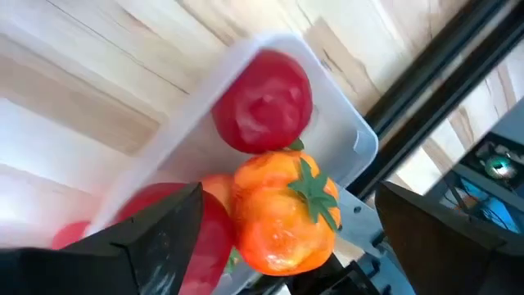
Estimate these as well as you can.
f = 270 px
1. Q: lateral offset of the orange pepper at (282, 216) from the end effector's fingertips.
0.1 centimetres left
2. How far is the orange pepper at (282, 216) in front of your fingers, counting only the gripper's forward direction?
~2.3 centimetres
